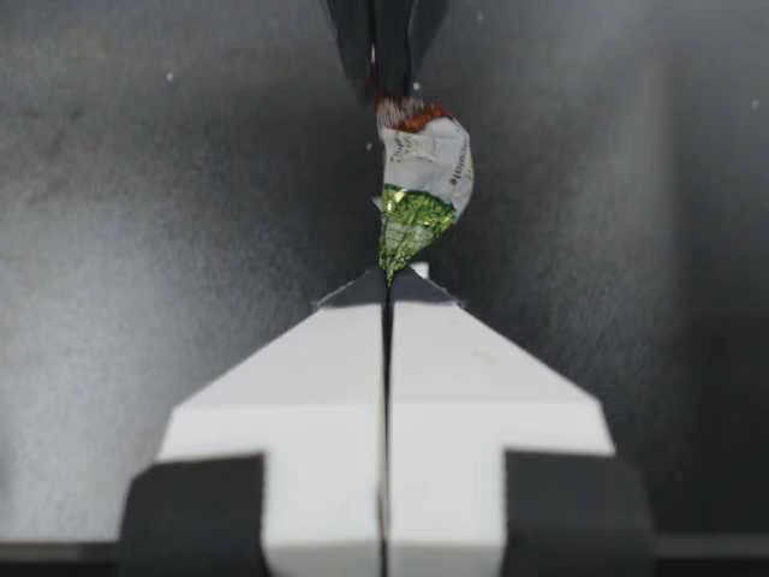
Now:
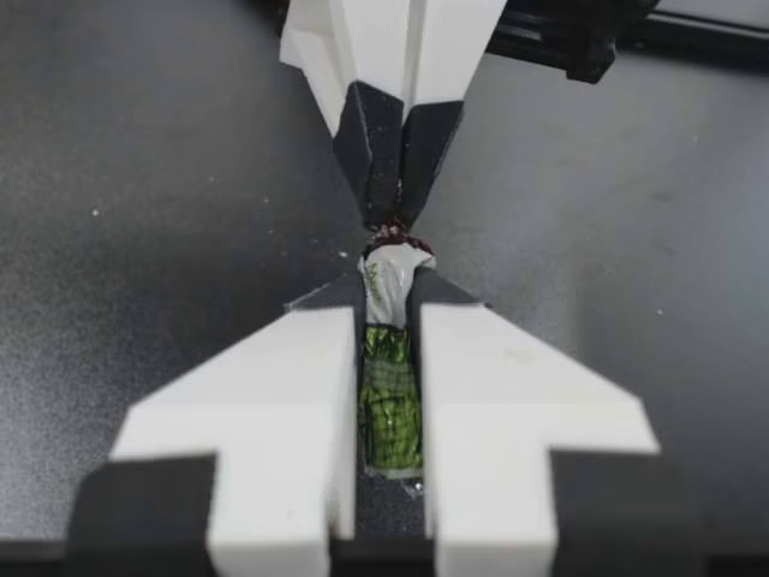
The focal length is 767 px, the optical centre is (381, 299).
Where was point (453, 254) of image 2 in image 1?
[531, 70]
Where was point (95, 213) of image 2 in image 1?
[169, 77]
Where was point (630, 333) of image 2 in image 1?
[724, 130]
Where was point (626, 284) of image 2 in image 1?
[720, 75]
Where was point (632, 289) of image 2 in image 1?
[727, 80]
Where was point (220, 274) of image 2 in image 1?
[297, 124]
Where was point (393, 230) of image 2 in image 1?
moved
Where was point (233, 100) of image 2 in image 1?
out of view
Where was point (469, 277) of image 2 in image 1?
[548, 91]
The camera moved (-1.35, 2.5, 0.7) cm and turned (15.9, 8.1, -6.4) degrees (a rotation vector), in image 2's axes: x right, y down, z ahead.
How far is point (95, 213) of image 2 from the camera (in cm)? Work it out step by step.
In image 1: (169, 77)
Lens distortion: small
With the camera's turn undone = (169, 77) rotated by (-15.9, -8.1, 6.4) degrees = (74, 262)
Disparity in y = 262 - 213 = 49 px
Pixels from centre = 262 - 299 = -37 px
Depth = (focal length * move down - pixels from centre * move ahead) / disparity = (767 * 2.5 - (-37) * 0.7) / 49 = (1917.5 - (-25.9)) / 49 = 1943.4 / 49 = 39.7 cm
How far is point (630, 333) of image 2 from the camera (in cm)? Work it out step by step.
In image 1: (724, 130)
Lens distortion: small
With the camera's turn undone = (724, 130) rotated by (-15.9, -8.1, 6.4) degrees = (600, 379)
Disparity in y = 379 - 333 = 46 px
Pixels from centre = 379 - 299 = 80 px
Depth = (focal length * move down - pixels from centre * move ahead) / disparity = (767 * 2.5 - 80 * 0.7) / 46 = (1917.5 - 56) / 46 = 1861.5 / 46 = 40.5 cm
